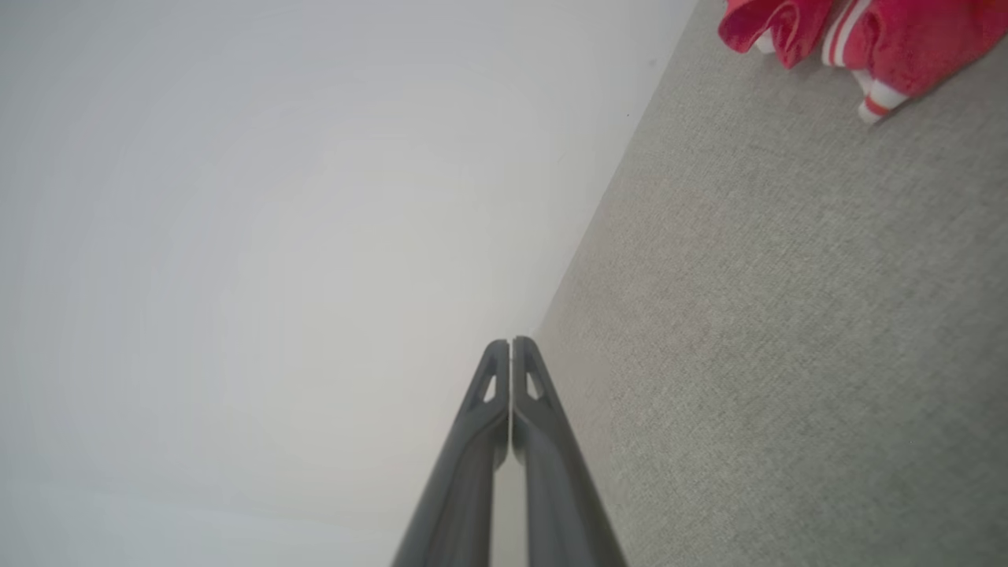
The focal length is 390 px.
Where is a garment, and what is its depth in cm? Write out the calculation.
Position in the image: (789, 20)
Opposite edges: (719, 34), (820, 34)
Size in pixels = 820 - 719 = 101 px
Actual size ~ 4.2 cm
Depth = focal length * actual size / size in pixels = 390 * 4.2 / 101 = 16.2 cm
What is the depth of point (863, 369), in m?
0.126
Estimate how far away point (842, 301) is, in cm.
13.8
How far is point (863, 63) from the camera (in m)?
0.133
